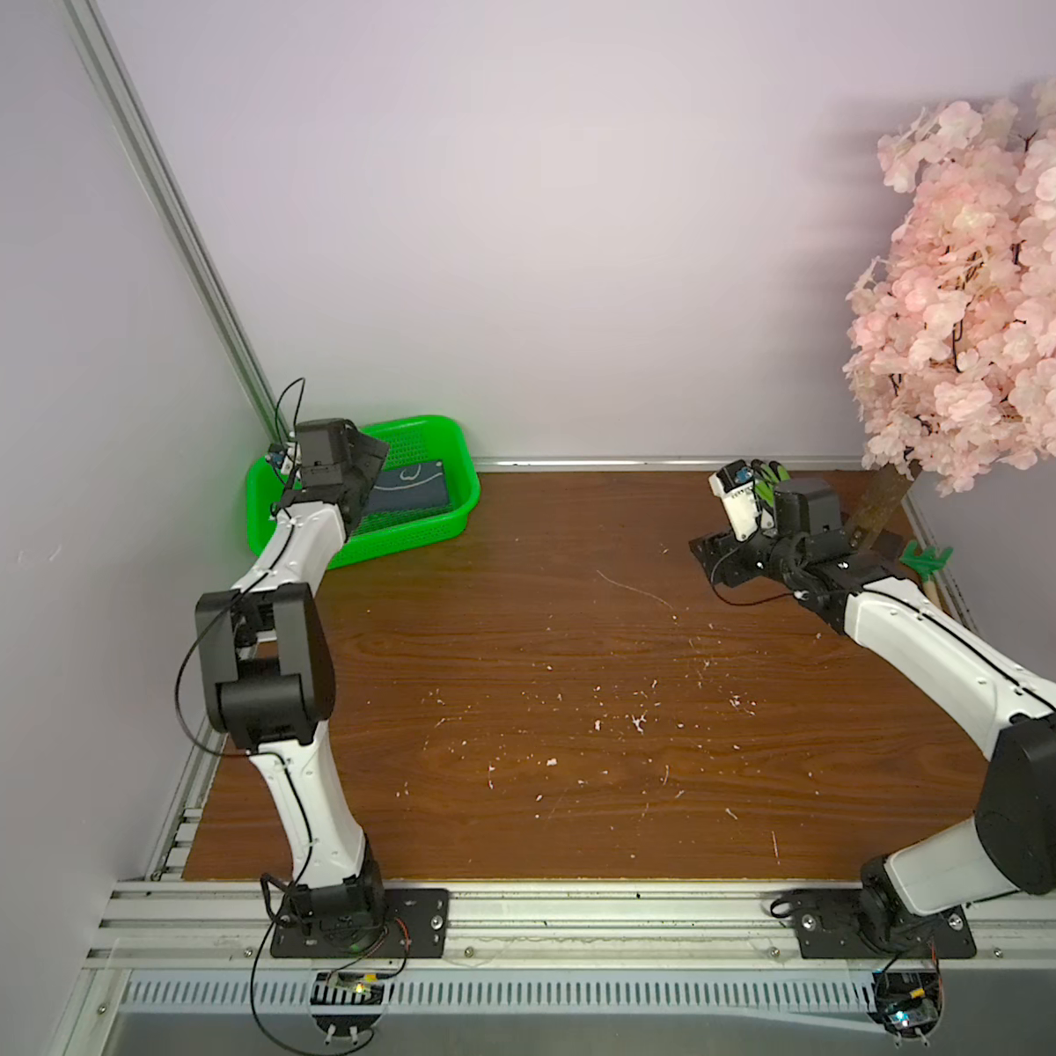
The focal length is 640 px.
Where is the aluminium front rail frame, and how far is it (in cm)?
(605, 971), 73.5 cm
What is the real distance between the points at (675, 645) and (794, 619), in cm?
19.9
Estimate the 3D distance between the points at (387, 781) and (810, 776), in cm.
57.2
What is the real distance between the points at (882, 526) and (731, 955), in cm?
65.1
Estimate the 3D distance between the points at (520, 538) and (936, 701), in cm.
71.2
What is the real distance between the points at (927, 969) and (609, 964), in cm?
36.4
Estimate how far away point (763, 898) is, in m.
0.79
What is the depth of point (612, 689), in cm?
94.0
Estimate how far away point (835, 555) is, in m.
0.67
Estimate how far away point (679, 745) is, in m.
0.89
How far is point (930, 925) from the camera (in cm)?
68.2
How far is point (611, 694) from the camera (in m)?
0.94
